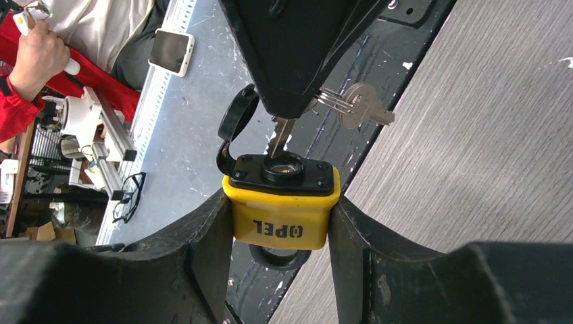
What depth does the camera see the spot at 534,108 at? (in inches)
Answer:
Roughly 8.3 in from the viewpoint.
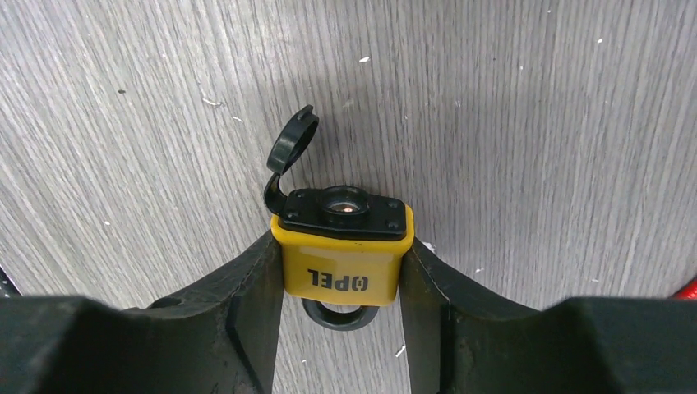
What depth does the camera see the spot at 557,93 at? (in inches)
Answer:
Roughly 4.9 in from the viewpoint.
